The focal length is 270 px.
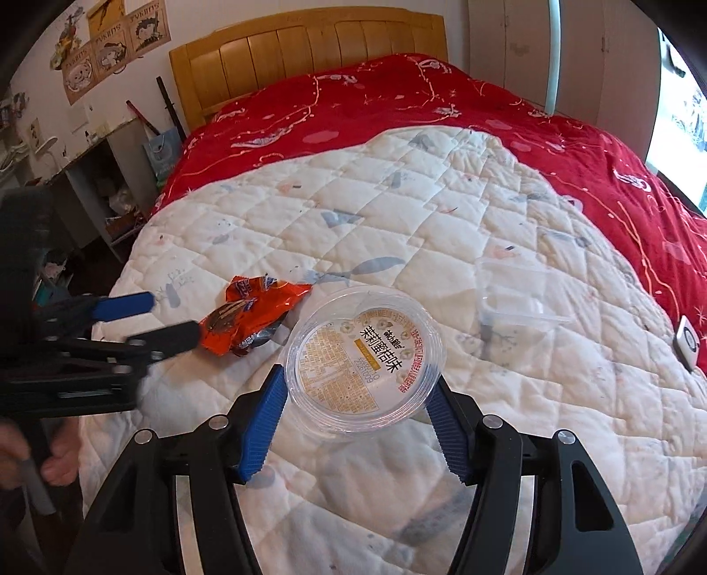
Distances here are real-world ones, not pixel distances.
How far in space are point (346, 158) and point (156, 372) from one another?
402 millimetres

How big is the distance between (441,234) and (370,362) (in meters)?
0.214

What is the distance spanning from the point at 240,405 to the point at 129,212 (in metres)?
1.703

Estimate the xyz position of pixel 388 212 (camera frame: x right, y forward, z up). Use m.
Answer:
(0.043, 0.309, 0.105)

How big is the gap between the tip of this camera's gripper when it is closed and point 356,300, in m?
0.037

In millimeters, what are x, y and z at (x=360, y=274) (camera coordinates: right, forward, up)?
(7, 248, 24)

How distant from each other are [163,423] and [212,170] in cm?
53.1

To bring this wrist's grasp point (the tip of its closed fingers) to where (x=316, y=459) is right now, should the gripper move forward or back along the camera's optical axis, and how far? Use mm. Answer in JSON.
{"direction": "forward", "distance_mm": 23}

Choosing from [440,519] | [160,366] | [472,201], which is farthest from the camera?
[472,201]

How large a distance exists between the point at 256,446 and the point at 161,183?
1800mm

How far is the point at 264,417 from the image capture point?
3.28 inches

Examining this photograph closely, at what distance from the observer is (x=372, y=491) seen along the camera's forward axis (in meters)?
0.132

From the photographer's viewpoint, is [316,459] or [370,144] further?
[370,144]

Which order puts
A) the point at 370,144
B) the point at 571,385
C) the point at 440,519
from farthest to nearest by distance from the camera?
the point at 370,144 → the point at 571,385 → the point at 440,519

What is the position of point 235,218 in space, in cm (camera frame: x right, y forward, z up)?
(-15.7, 33.1, 11.1)

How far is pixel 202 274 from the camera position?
10.48 inches

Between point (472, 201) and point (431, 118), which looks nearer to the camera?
point (472, 201)

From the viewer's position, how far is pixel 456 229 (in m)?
0.285

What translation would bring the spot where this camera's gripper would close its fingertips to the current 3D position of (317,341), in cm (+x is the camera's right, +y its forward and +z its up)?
(-1.7, -1.0, 1.9)

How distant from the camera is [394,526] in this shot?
0.113 metres

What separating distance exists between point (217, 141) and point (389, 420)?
0.892 metres

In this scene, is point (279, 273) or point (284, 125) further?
point (284, 125)

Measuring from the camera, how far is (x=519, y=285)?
22.4 cm

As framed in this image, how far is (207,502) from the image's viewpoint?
41mm

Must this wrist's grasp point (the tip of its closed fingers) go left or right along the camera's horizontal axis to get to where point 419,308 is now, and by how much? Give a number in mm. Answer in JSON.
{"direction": "right", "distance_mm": 30}

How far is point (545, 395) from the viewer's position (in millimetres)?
156

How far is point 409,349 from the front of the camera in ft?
0.368
